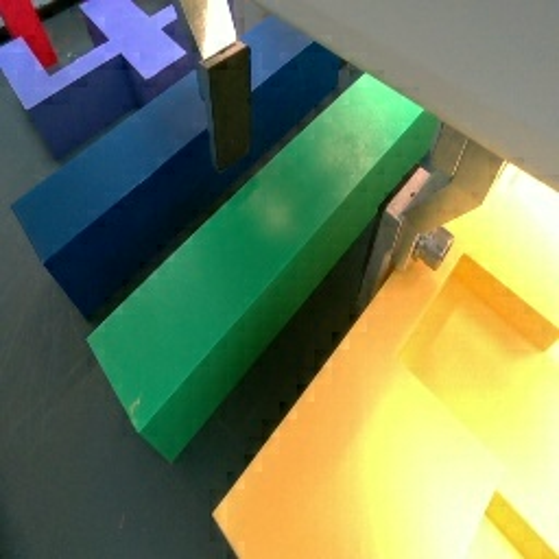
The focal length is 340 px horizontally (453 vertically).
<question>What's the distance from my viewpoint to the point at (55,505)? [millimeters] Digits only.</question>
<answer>137</answer>
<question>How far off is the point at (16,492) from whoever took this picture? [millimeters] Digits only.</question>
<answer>140</answer>
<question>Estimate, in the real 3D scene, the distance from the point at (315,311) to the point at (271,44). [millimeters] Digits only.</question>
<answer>124</answer>
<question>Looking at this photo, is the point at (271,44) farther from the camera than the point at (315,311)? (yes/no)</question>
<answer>yes</answer>
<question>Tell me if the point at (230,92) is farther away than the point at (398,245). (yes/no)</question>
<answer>yes</answer>
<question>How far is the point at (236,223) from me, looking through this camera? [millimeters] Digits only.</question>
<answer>146</answer>
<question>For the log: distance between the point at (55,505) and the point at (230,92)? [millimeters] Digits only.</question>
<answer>145</answer>
